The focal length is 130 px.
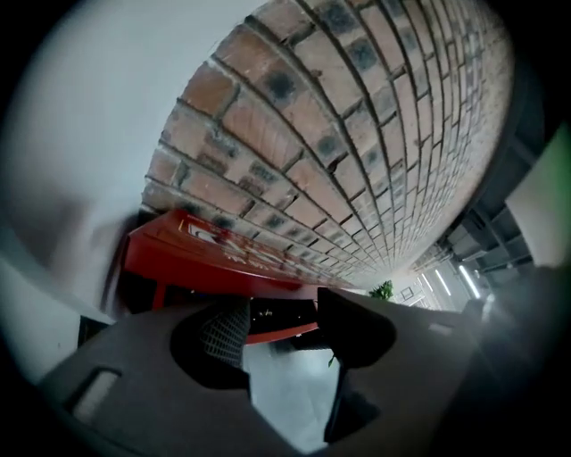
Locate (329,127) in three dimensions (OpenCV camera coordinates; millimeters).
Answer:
(67, -145, 171)

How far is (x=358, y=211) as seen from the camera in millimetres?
355

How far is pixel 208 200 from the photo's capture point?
21.1 centimetres

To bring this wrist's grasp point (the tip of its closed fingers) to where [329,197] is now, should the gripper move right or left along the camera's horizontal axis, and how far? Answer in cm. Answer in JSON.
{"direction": "right", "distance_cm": 9.0}

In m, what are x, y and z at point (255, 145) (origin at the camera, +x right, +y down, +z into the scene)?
(-0.040, -0.110, 0.169)

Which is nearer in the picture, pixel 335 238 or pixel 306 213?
pixel 306 213

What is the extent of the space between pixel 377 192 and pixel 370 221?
5.57 inches

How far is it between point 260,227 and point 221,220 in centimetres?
8.6

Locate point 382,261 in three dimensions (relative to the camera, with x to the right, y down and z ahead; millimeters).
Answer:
(938, 363, 1114)

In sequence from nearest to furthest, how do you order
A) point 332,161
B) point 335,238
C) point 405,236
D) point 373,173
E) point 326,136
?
point 326,136
point 332,161
point 373,173
point 335,238
point 405,236

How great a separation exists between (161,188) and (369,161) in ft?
1.245

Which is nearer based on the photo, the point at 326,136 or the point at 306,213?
the point at 326,136

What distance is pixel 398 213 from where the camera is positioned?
1.464 feet

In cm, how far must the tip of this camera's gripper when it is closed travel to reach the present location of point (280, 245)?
26.7

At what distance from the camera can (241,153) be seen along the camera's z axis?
0.172m

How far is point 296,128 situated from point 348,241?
0.442 meters

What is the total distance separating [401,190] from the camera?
1.102 ft

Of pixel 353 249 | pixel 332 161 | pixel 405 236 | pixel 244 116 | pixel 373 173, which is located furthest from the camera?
pixel 405 236

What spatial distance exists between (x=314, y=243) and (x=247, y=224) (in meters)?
0.231

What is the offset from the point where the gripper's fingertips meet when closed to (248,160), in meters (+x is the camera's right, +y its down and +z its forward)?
(-0.061, -0.147, 0.072)

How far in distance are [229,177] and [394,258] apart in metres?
1.765

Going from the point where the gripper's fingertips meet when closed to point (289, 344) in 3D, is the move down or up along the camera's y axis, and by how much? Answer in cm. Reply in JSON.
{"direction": "down", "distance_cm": 82.4}

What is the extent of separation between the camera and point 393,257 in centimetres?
117.7

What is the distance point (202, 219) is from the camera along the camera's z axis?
0.762ft

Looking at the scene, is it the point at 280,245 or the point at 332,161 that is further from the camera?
the point at 280,245

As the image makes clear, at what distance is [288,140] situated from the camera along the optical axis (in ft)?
0.574

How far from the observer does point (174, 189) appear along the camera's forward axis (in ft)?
0.579
